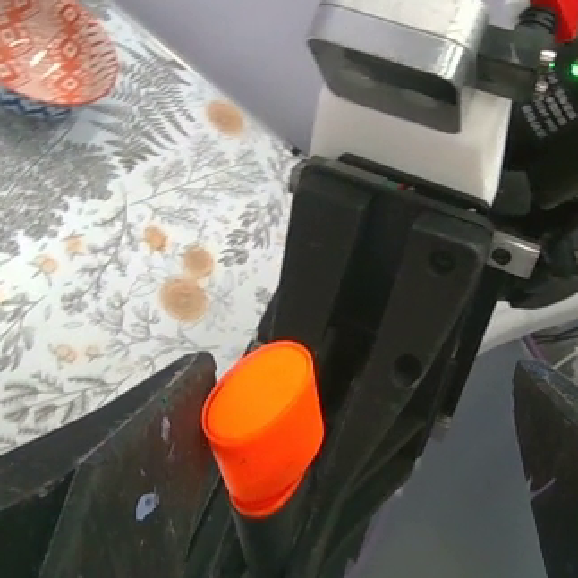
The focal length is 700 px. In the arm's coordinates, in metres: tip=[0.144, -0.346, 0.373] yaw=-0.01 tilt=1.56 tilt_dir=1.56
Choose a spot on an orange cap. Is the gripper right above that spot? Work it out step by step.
Orange cap: at (262, 417)
Where the gripper would land: (318, 400)
Gap right in the image ≈ -0.019 m
Gap up in the image ≈ -0.014 m
Image right, in the arm's axes = (cos(yaw), sin(yaw)) = (cos(-0.01), sin(-0.01)) = (1.000, -0.010)
Image up, in the arm's axes = (-sin(yaw), cos(yaw)) = (0.010, 1.000)
Move = gap right × image right + gap up × image up = -0.019 × (1.000, -0.010) + (-0.014) × (0.010, 1.000) = (-0.019, -0.014) m
Target = tip + move = (0.144, -0.346) + (-0.019, -0.014) = (0.125, -0.360) m
Length of the move = √((-0.019)² + (-0.014)²) = 0.024 m
Lined up (within 0.02 m)? 0.024 ≥ 0.02, so no
